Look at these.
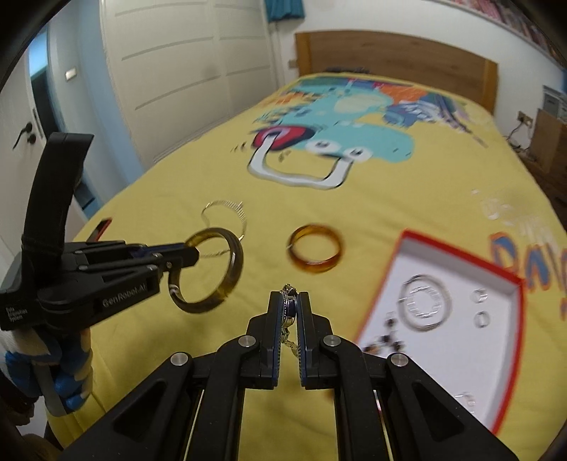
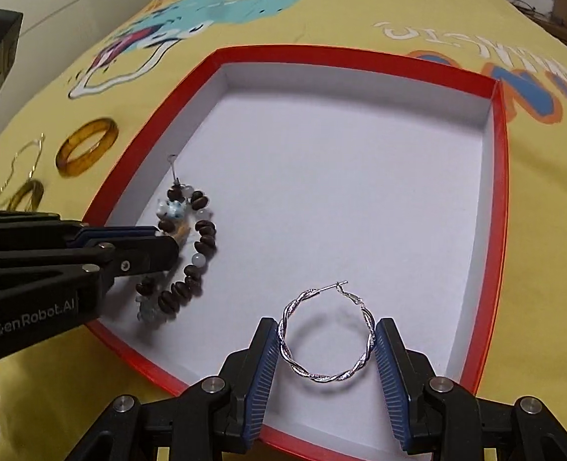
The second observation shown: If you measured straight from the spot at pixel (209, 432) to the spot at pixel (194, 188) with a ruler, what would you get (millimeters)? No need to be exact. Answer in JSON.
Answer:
{"answer_mm": 150}
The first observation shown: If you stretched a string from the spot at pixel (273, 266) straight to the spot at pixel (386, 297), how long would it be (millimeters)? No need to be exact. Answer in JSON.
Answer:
{"answer_mm": 148}
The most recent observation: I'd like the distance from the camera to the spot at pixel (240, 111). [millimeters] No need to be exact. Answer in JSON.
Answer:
{"answer_mm": 221}
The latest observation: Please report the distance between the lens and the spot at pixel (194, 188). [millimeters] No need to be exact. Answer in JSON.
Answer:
{"answer_mm": 185}
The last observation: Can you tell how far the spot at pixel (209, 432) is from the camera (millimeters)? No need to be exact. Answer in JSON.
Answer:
{"answer_mm": 59}
